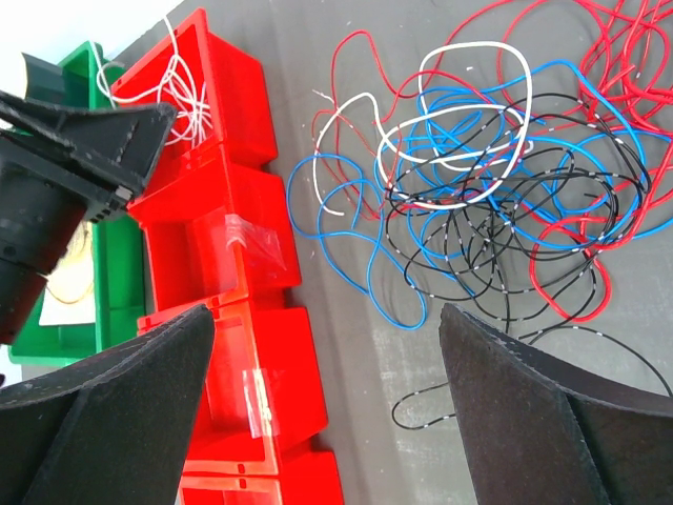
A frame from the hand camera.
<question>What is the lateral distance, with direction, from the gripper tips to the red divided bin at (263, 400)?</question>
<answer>Maybe 4.6 cm to the left.</answer>
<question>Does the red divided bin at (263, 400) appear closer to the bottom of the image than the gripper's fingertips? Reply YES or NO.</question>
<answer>YES.</answer>
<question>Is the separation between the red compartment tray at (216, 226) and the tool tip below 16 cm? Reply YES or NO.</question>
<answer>NO.</answer>
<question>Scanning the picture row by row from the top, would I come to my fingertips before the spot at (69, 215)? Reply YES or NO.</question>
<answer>NO.</answer>
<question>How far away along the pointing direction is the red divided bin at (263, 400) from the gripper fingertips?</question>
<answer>Estimated 2.5 cm.</answer>
